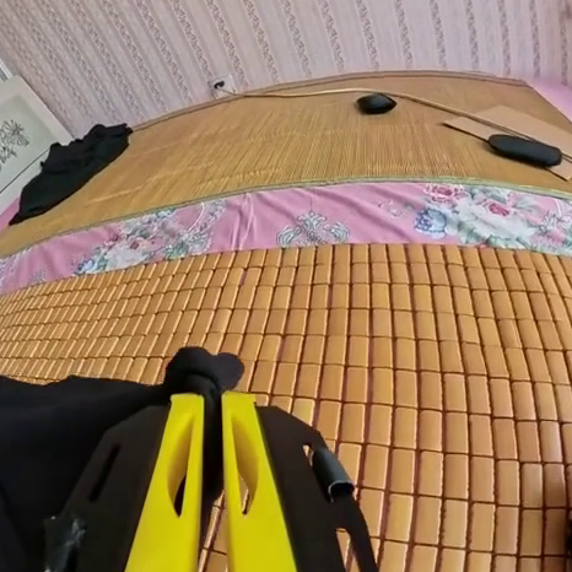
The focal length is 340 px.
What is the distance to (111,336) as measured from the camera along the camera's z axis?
514 millimetres

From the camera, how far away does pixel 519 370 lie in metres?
0.343

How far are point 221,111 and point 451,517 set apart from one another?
4.774 ft

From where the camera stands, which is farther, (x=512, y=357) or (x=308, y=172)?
(x=308, y=172)

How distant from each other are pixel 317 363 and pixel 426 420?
5.43 inches

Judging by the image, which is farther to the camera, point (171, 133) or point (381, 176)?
point (171, 133)

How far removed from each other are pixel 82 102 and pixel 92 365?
1.710 metres

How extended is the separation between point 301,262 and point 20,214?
131.3 cm

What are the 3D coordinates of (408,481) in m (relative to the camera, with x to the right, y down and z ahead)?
(0.123, 0.171, 0.280)

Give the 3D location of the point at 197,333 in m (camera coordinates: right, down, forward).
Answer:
(-0.124, 0.063, 0.469)

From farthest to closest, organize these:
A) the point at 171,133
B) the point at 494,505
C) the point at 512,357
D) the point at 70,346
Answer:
the point at 171,133 → the point at 70,346 → the point at 512,357 → the point at 494,505

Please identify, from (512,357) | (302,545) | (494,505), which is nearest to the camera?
(302,545)

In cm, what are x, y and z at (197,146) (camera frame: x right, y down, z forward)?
(-25.9, -45.5, 106.9)

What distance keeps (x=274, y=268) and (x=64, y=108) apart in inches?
71.13

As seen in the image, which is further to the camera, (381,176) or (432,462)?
(381,176)

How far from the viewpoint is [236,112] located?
1254 millimetres

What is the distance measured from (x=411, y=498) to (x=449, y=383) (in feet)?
0.433

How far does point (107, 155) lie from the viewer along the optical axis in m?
1.288

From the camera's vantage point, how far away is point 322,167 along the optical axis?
0.759 metres

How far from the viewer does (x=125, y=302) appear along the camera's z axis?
1.869 feet

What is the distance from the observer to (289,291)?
496mm

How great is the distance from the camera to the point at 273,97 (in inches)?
50.92

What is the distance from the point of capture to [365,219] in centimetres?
59.1
